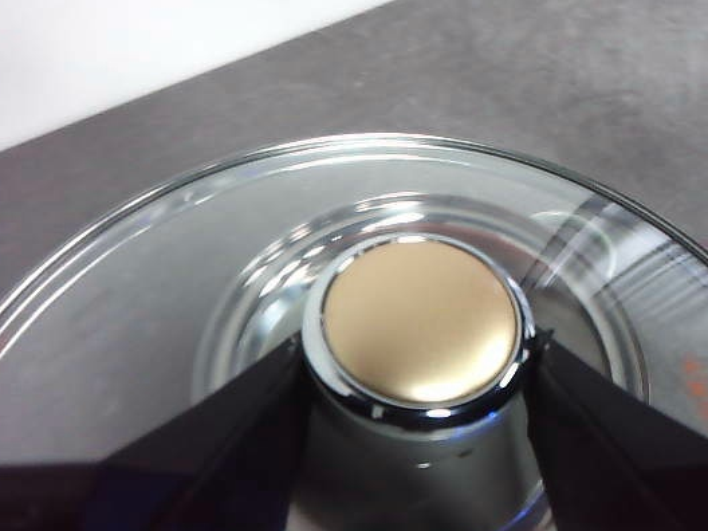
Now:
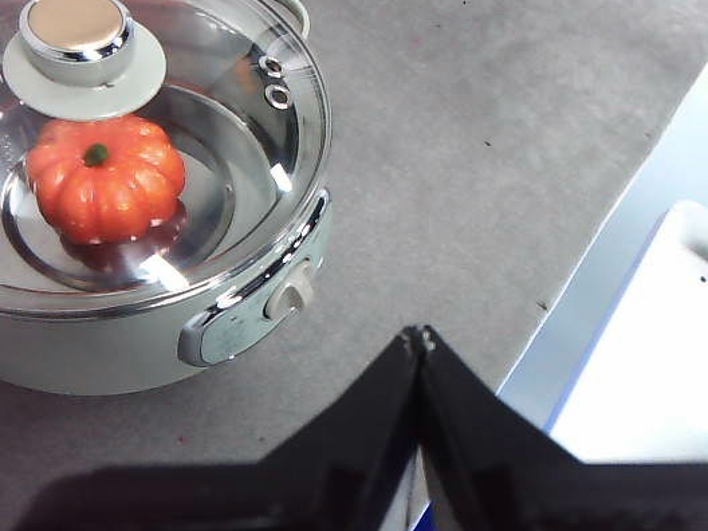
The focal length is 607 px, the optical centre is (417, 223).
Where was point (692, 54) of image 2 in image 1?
out of view
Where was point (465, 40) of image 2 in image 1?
out of view
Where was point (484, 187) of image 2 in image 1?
out of view
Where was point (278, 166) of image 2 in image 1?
hidden
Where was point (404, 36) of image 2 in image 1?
[693, 240]
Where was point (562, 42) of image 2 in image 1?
out of view
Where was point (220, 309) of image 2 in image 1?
out of view
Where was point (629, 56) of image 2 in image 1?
out of view
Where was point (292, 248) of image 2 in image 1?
hidden
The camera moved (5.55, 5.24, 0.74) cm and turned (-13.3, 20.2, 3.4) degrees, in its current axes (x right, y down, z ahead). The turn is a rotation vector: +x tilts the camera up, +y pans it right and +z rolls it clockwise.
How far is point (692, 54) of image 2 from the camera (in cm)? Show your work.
In image 1: out of view, so can't triangulate
Depth: about 69.9 cm
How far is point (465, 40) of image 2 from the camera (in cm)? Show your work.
In image 1: out of view, so can't triangulate
Depth: about 62.2 cm
